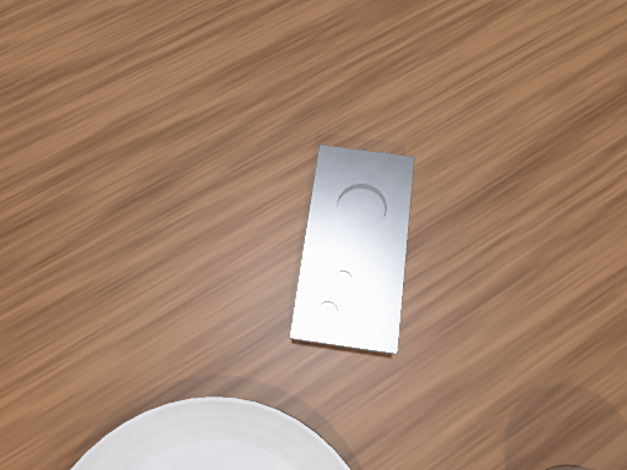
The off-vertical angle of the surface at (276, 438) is 61 deg.
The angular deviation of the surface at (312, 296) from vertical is 90 deg.
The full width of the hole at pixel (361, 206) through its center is 0.035 meters.
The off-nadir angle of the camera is 16 deg.
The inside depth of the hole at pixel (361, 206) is 0.008 meters.
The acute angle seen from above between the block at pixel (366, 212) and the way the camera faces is 8 deg.
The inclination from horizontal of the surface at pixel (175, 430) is 29 deg.
